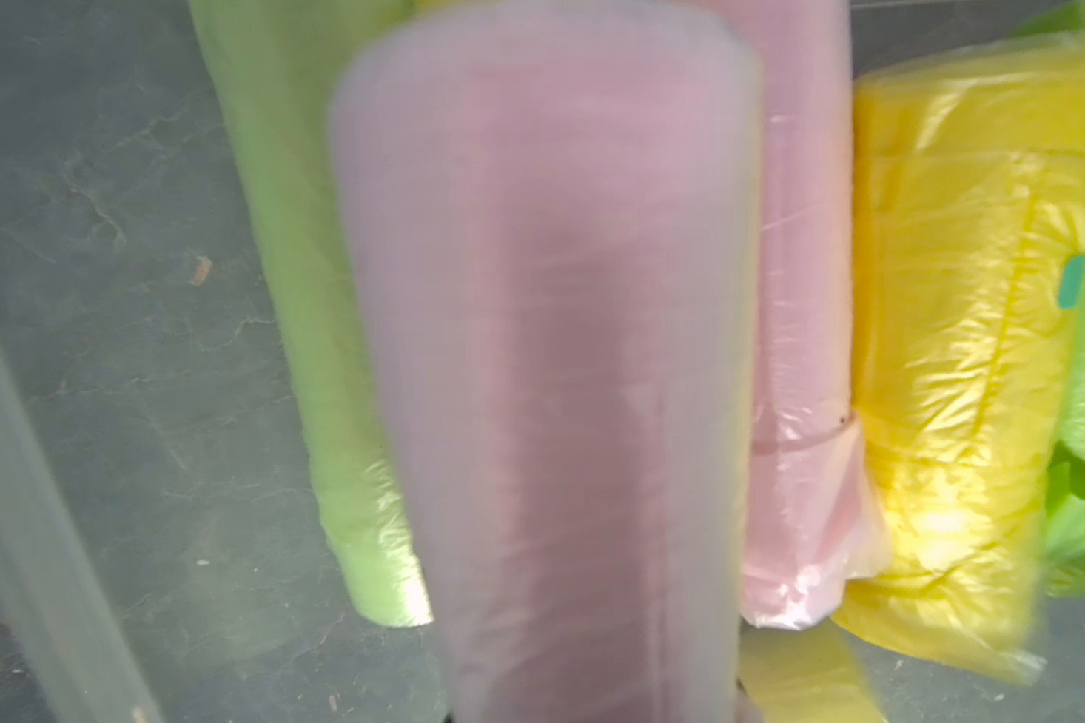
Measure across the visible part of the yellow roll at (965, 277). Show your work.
Actual size ≈ 13.2 cm
Opposite edges: (917, 655), (996, 44)
Apparent size = √((996 - 917)² + (655 - 44)²) = 616 px
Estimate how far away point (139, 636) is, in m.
0.169
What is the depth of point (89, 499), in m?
0.155
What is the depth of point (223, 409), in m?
0.152
